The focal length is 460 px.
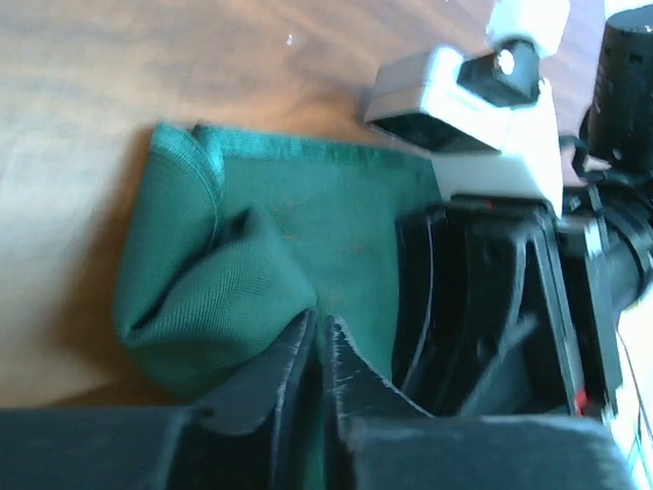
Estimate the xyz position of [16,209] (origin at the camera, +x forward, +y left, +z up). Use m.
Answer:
(0.100, 0.067, 0.008)

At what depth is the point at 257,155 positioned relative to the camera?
5.69 inches

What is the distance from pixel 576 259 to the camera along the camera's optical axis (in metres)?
0.15

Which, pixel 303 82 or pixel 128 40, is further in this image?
pixel 303 82

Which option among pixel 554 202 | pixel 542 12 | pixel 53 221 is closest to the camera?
pixel 53 221

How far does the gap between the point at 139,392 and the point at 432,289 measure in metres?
0.11

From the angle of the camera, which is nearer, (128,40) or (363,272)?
(128,40)

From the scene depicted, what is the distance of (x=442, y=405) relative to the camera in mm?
161

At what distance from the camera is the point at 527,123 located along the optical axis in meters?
0.15

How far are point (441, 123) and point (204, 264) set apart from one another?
0.288 feet

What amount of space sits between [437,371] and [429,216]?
0.06 metres

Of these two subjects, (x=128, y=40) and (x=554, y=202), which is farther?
(x=554, y=202)

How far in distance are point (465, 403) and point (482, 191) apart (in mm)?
80

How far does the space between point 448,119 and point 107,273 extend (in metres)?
0.11

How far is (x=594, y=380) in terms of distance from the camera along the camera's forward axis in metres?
0.17

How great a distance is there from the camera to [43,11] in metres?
0.11

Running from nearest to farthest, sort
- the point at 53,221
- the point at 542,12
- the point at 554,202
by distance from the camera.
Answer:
the point at 53,221, the point at 542,12, the point at 554,202

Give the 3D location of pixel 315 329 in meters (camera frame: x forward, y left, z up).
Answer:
(0.130, 0.003, -0.024)

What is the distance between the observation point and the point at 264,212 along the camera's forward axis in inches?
5.53

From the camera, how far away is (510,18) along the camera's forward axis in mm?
138

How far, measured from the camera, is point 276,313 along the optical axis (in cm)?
12.9

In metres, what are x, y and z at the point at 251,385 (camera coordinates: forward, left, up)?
(0.089, 0.015, -0.027)

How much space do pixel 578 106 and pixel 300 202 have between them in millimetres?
418
